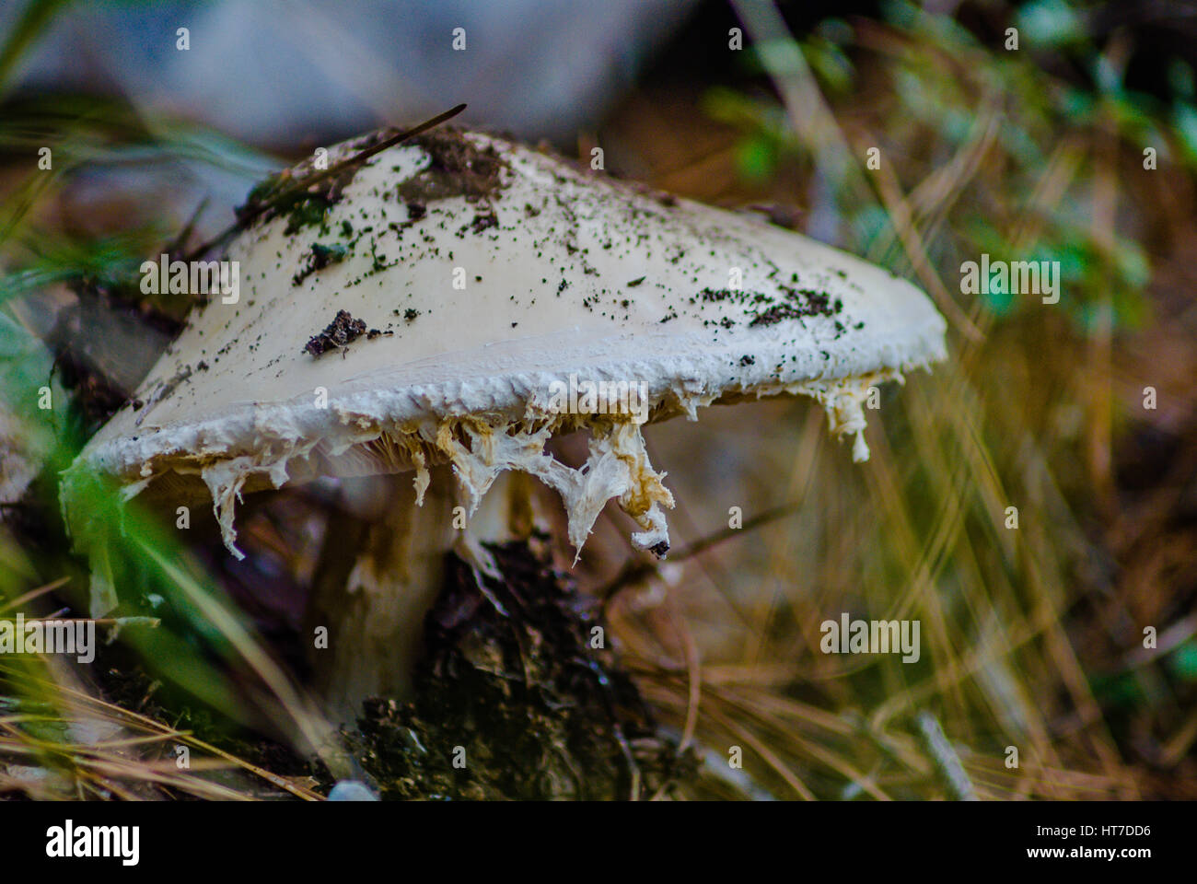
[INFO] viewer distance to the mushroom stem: 13.1 cm.
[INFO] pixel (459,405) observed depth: 9.1 cm.
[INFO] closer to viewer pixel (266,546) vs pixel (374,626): Pixel (374,626).
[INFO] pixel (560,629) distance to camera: 13.6 cm.
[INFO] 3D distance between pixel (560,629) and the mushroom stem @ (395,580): 2.7 cm.
